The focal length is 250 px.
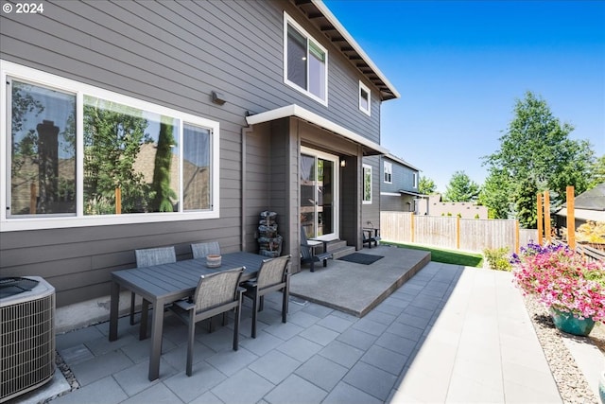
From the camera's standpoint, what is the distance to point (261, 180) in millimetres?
5168

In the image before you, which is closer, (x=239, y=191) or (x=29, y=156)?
(x=29, y=156)

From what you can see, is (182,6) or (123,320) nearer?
(123,320)

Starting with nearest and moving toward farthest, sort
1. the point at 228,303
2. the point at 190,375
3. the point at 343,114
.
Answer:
the point at 190,375 < the point at 228,303 < the point at 343,114

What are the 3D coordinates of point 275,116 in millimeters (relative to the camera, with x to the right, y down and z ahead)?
(-479, -1511, 4504)

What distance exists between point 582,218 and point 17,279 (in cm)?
1924

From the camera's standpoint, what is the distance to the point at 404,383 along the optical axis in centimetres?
219

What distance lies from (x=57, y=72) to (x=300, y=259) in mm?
4451

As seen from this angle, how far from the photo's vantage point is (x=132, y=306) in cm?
306

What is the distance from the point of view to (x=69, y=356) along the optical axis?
7.98 feet

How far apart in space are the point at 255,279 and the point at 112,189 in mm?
2177

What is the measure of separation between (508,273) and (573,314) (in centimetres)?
351

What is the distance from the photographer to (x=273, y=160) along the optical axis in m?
5.19

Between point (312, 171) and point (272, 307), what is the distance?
3775 mm

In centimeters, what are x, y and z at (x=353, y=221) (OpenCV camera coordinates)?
(148, 58, 741)

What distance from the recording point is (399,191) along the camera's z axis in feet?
64.6

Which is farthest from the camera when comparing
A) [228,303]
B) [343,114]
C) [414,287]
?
[343,114]

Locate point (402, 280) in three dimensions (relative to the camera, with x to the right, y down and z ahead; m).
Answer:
(1.96, 1.54, 4.97)

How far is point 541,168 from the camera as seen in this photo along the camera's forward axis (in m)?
19.6

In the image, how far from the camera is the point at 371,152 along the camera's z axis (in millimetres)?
8008

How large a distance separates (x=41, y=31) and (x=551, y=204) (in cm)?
2128

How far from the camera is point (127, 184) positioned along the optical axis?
11.2 ft

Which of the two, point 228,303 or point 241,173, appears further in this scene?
point 241,173
